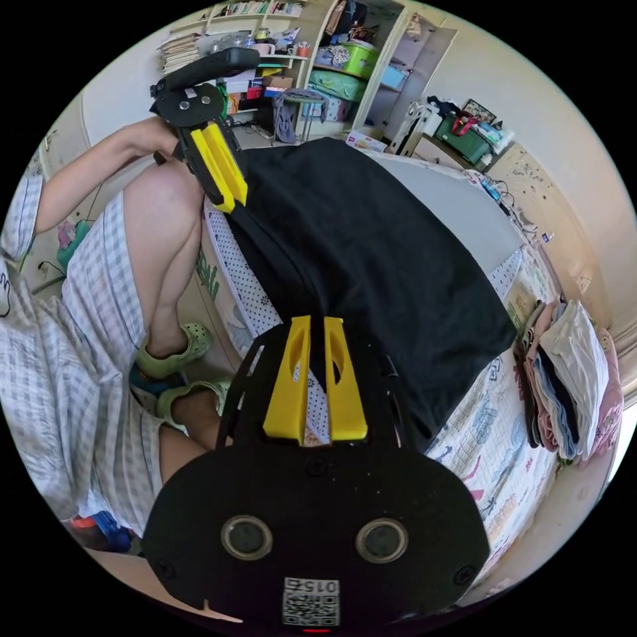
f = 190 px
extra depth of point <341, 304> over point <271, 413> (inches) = 6.1
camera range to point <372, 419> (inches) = 2.5
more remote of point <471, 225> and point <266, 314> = point <471, 225>
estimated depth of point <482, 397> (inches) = 9.9
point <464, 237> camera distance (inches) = 15.6
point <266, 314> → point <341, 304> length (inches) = 3.5
